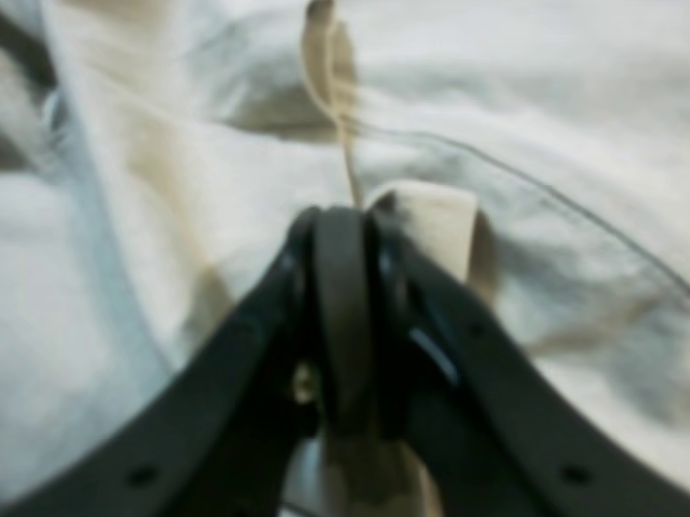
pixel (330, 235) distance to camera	103 mm
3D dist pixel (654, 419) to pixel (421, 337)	114 mm
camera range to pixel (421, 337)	86 mm
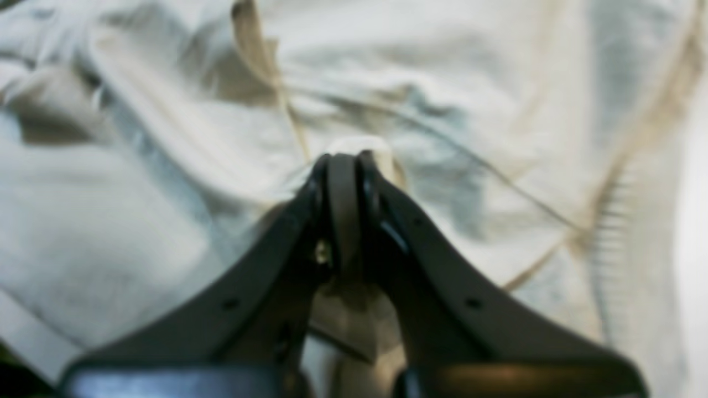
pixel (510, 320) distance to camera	54 mm
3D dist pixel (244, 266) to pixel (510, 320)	55 mm
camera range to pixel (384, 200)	93 mm
